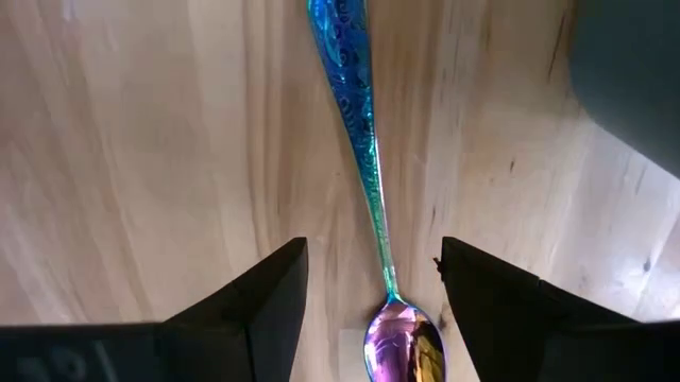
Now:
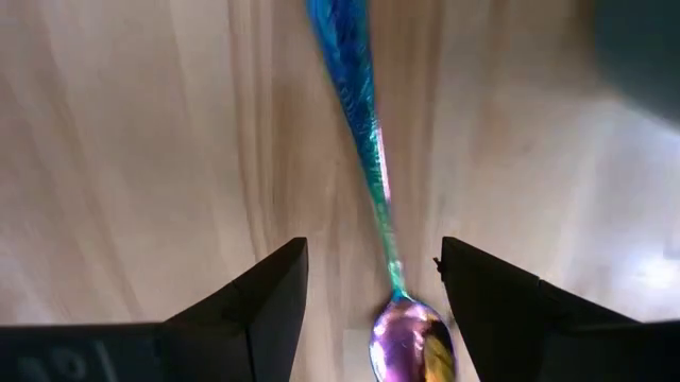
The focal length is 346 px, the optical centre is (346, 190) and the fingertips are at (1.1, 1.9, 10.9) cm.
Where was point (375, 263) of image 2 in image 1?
[370, 267]
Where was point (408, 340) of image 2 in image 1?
[400, 340]
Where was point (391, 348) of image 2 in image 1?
[384, 349]
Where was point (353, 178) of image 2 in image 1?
[352, 188]
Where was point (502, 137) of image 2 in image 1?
[490, 152]
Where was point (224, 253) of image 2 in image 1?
[229, 252]
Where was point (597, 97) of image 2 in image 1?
[577, 119]
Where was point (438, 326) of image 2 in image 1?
[428, 327]
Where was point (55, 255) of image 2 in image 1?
[73, 252]
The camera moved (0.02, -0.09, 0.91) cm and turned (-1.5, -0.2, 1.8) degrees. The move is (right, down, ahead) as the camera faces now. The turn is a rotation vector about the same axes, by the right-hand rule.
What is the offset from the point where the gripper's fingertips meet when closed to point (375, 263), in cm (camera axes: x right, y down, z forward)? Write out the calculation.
Same point in image 1: (370, 267)
Lens distortion: small
Corrected for the turn = (370, 267) rotated by (1.5, 0.2, -1.8) degrees = (373, 257)
Parallax in y = 257 - 263 = -6 px, too small to triangulate
Depth ≈ 13.0 cm
Right of the camera = (x - centre x) · depth / focal length = (375 - 346) · 13.0 / 346 = 1.1 cm
Down from the camera = (y - centre y) · depth / focal length = (263 - 190) · 13.0 / 346 = 2.7 cm
From the fingertips = (right, down, depth) - fingertips = (1.1, 2.7, 13.0) - (1.1, 1.9, 10.9) = (0.0, 0.8, 2.1) cm
Between the fingers? no
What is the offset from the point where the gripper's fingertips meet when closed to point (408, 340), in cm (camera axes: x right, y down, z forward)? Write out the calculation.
Same point in image 1: (400, 340)
Lens distortion: small
Corrected for the turn = (400, 340) rotated by (1.5, 0.2, -1.8) degrees = (405, 328)
Parallax in y = 328 - 340 = -12 px
Pixels from centre = 328 - 190 = 138 px
Depth = (focal length · move down - pixels from centre · move ahead) / parallax = (346 · (-0.09) - 138 · 0.91) / (-12) = (-31.14 - 125.58) / (-12) = -156.72 / (-12) = 13.1 cm
Right of the camera = (x - centre x) · depth / focal length = (408 - 346) · 13.1 / 346 = 2.3 cm
Down from the camera = (y - centre y) · depth / focal length = (340 - 190) · 13.1 / 346 = 5.7 cm
From the fingertips = (right, down, depth) - fingertips = (2.3, 5.7, 13.1) - (1.1, 1.9, 10.9) = (1.2, 3.8, 2.2) cm
Between the fingers? no
